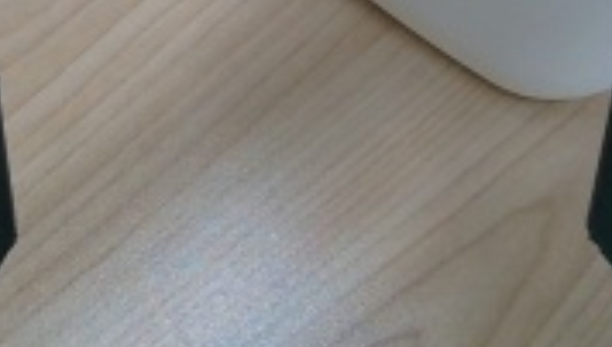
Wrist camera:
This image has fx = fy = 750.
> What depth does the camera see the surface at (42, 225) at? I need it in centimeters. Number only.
16
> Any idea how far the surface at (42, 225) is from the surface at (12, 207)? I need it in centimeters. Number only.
5
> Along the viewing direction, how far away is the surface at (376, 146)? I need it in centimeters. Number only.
16
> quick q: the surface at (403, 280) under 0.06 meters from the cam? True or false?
False.
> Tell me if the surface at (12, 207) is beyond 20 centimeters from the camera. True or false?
False.
